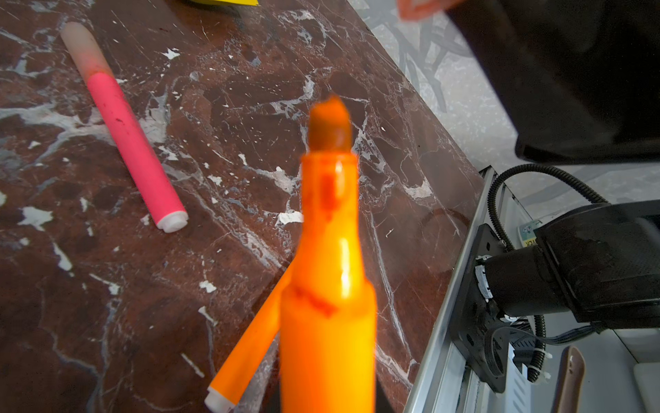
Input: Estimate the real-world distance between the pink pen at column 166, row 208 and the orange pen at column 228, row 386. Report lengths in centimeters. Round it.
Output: It comes to 9 cm.
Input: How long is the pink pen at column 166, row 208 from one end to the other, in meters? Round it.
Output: around 0.14 m
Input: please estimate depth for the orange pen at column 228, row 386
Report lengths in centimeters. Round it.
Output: Depth: 11 cm.
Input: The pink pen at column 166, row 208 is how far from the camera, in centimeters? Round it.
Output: It's about 13 cm away.
